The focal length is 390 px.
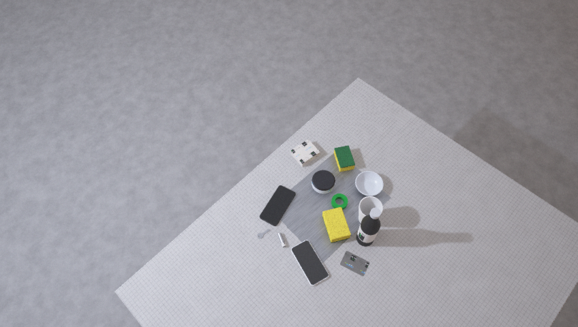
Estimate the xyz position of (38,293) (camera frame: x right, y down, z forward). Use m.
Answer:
(-1.268, 0.657, 1.991)

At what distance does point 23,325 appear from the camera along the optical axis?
1.917 m

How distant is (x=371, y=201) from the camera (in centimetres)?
134.0

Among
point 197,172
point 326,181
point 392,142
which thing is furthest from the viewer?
point 197,172

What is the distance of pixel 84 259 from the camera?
206.9 centimetres

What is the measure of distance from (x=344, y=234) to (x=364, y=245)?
0.080 m

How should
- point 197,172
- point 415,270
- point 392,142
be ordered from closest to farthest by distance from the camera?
point 415,270 < point 392,142 < point 197,172

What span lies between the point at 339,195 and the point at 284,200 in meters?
0.198

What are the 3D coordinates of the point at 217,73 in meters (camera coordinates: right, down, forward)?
(-0.491, -0.617, 2.686)

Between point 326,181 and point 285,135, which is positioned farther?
point 285,135

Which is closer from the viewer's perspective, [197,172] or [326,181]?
[326,181]

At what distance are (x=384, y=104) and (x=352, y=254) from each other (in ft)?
2.163

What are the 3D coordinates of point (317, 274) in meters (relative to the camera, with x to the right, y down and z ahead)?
(0.095, 0.364, 1.291)

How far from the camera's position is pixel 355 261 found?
131.6 cm

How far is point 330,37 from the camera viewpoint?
2.824m

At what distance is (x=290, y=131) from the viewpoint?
2430 millimetres

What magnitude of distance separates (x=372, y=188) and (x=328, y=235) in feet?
0.813

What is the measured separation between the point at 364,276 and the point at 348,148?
1.564 feet

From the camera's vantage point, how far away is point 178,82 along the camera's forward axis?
2.658 meters

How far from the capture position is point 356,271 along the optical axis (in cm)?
130.0

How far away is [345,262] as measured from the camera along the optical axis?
4.317ft

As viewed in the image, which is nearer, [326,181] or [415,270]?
[415,270]

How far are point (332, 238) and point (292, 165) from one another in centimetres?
33.4
